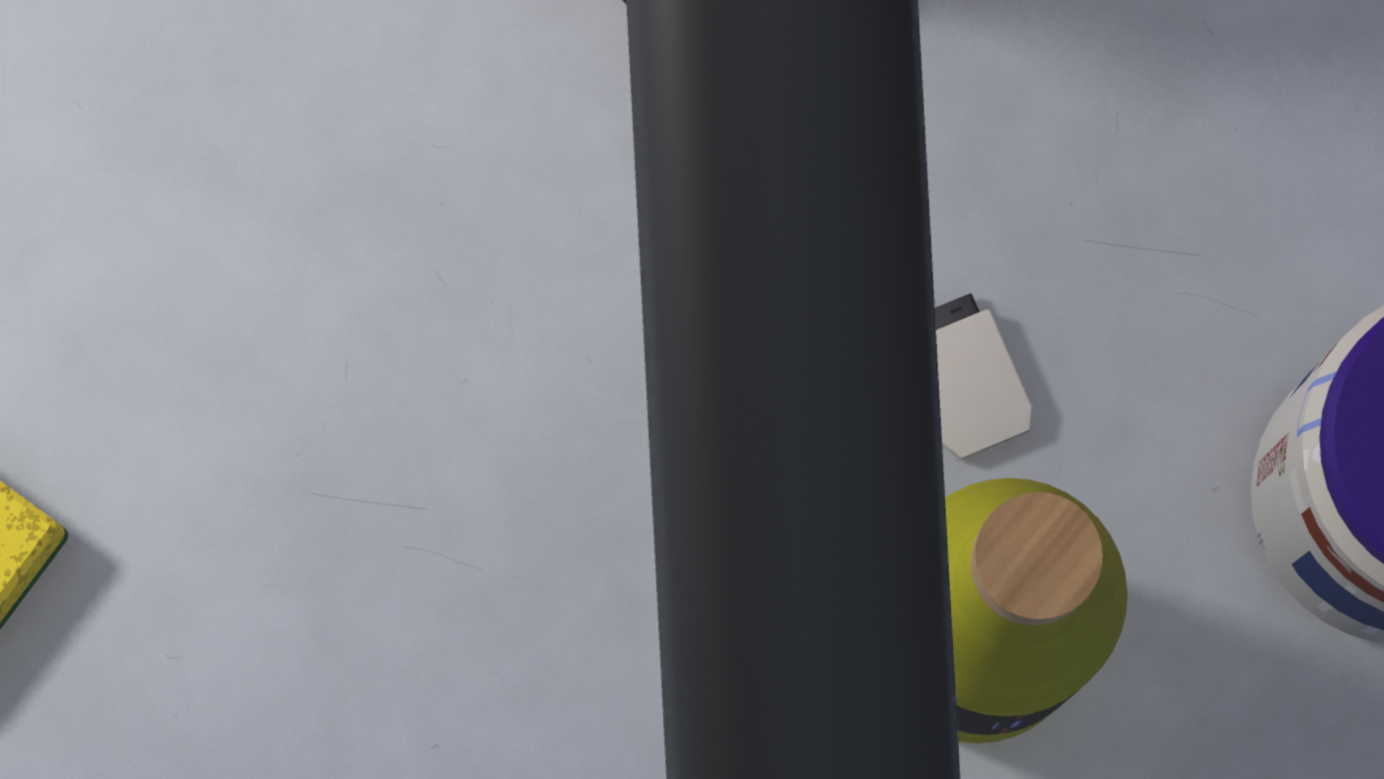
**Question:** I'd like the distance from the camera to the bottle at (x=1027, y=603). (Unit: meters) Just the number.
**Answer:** 0.99

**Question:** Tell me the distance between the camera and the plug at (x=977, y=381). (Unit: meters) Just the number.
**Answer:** 1.22

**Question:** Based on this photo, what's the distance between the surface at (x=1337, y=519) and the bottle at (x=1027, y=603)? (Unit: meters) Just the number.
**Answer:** 0.15

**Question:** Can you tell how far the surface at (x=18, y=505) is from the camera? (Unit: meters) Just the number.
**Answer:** 1.20

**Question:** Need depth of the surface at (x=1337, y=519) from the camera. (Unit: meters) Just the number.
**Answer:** 1.11

